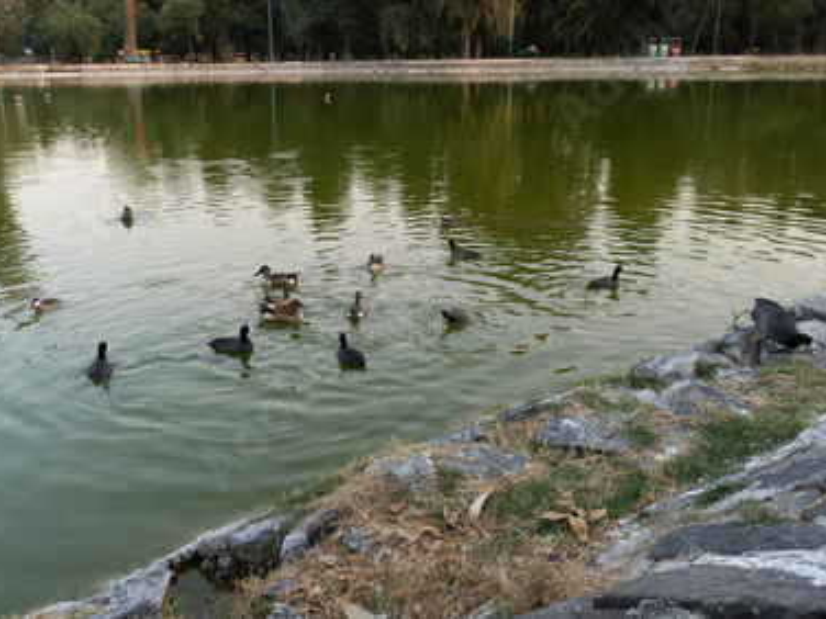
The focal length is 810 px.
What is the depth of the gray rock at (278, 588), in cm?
543.8
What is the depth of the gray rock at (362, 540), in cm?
569.1
